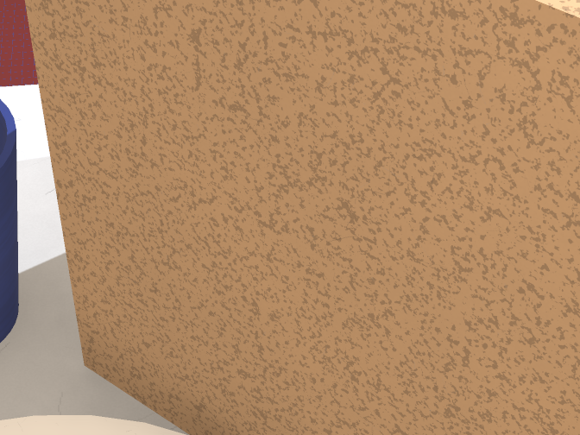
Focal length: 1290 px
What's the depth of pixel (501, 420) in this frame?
13.1 inches

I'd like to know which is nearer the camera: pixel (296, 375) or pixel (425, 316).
Pixel (425, 316)

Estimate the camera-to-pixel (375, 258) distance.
12.9 inches

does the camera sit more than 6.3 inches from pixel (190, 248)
Yes

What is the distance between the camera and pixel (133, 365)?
17.6 inches

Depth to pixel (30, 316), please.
19.3 inches

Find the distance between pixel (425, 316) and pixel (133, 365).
5.9 inches

